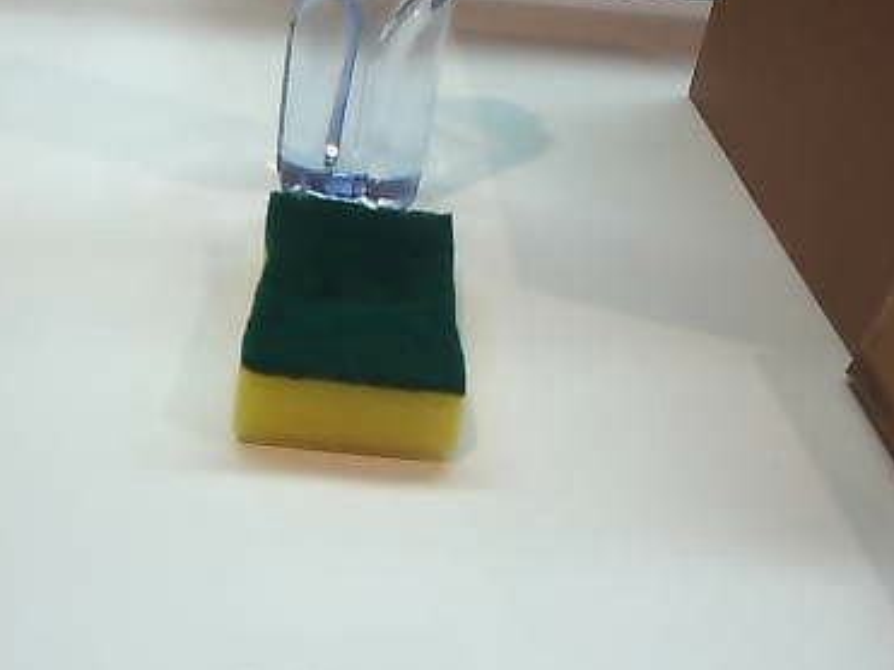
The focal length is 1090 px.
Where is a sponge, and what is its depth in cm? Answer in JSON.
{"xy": [353, 350], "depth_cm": 34.1}
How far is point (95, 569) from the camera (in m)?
0.296
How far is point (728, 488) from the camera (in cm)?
35.3
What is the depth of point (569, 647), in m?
0.294
